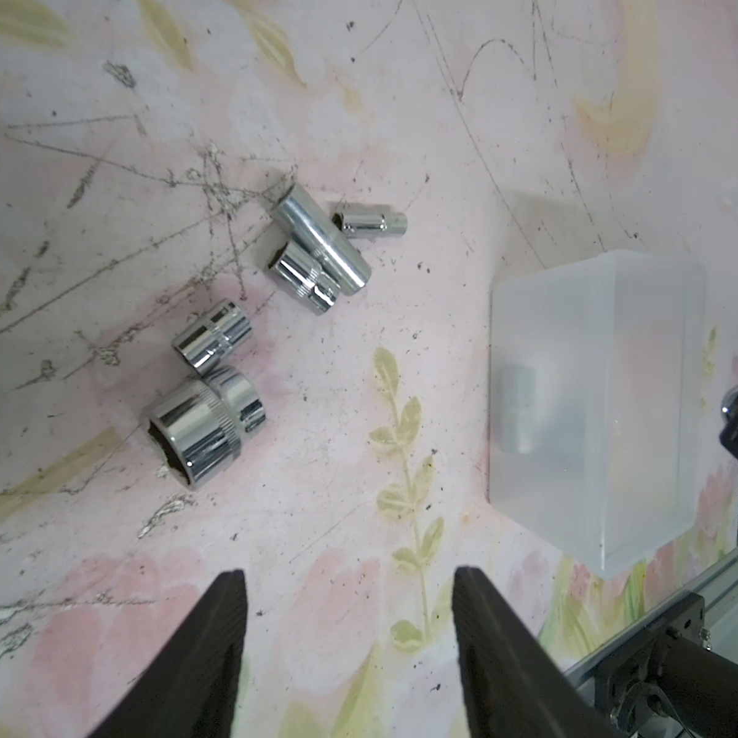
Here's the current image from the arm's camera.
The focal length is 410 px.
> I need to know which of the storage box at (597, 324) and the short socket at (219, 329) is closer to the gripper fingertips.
The short socket.
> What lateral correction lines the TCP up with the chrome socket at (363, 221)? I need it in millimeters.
7 millimeters right.
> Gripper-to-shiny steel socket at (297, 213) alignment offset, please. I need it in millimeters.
20 millimeters left / 62 millimeters up.
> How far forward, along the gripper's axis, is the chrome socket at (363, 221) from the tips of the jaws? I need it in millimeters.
131 millimeters.
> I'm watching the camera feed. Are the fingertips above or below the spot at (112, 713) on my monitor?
Above.
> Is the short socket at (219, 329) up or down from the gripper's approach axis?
Up.
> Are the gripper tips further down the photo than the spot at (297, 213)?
Yes.
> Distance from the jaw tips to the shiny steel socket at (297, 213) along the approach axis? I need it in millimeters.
108 millimeters.
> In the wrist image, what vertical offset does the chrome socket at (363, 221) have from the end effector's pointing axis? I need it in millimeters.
56 millimeters up.
